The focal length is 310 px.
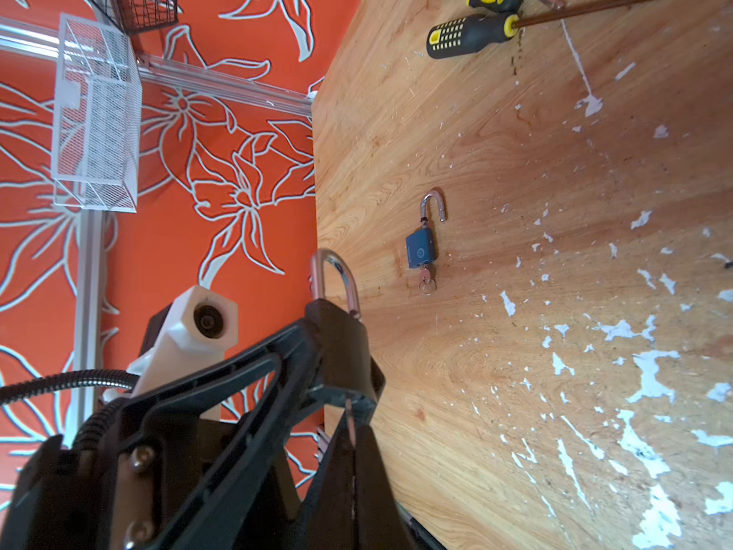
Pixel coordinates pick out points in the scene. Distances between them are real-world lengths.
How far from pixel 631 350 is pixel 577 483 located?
94mm

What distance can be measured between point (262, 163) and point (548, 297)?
67.3 centimetres

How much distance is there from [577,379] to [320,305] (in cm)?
20.0

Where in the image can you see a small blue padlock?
[420, 248]

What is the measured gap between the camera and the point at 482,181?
28.2 cm

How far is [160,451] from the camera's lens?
101mm

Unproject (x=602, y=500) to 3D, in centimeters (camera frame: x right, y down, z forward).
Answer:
(14.8, 13.2, 20.3)

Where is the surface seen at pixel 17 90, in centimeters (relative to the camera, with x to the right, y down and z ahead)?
(-63.4, -31.4, 52.5)

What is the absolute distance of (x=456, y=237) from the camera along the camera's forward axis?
31.2cm

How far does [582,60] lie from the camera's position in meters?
0.207

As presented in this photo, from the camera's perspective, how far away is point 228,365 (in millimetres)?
105

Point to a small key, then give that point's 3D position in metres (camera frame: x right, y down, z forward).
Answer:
[426,276], at (0.066, 0.001, 0.346)

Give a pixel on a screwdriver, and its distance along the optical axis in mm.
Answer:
(473, 35), 262 mm

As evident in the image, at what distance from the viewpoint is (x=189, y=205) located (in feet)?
2.096

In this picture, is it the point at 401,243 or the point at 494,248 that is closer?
the point at 494,248

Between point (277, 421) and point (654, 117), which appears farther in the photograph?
point (654, 117)

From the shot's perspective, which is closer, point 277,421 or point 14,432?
point 277,421

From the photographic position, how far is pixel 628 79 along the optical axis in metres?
0.186

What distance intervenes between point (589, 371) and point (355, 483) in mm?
201

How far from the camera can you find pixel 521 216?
0.249 metres
